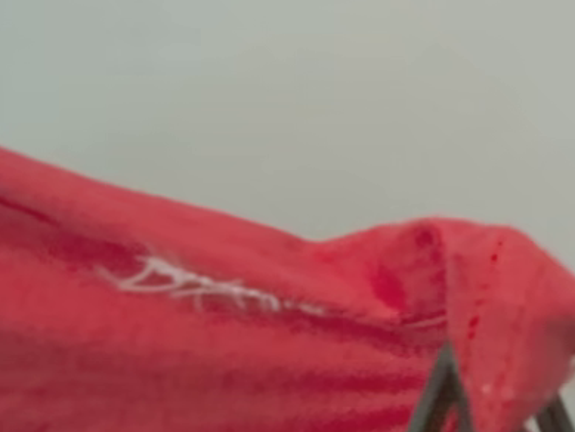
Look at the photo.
Prompt: Depth estimate for point [318, 201], please. Measure in inches. Format: JSON
Response: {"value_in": 24.5}

Prompt: Estimate the camera's range to point [559, 200]. Measure in inches. Format: JSON
Response: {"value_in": 20.4}

Prompt: quick q: point [48, 93] under 20 in from the cam? Format: JSON
Response: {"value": false}

Prompt: Is point [354, 127] located more distant from the camera compared to point [56, 88]? Format: JSON
Response: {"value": false}

Prompt: Is point [246, 54] less than 10 in away from where the picture was taken? Format: JSON
Response: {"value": false}

